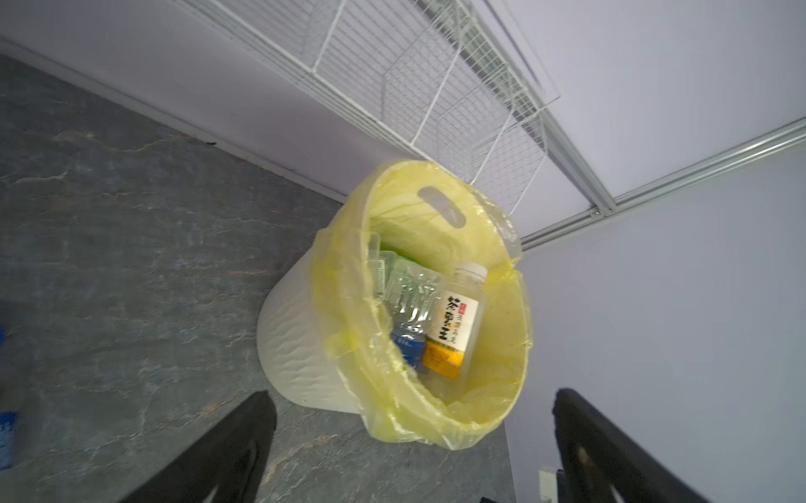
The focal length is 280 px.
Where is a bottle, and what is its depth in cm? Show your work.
Position in the image: (460, 308)
Opposite edges: (431, 325), (477, 336)
Size in the image = sqrt((477 - 431)^2 + (336 - 325)^2) = 47 px
True size ≈ 5.3 cm
Depth = focal length * true size / size in the image = 280 * 5.3 / 47 = 31.6 cm
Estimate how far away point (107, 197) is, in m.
0.355
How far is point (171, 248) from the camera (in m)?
0.381
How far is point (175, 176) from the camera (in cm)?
41.5
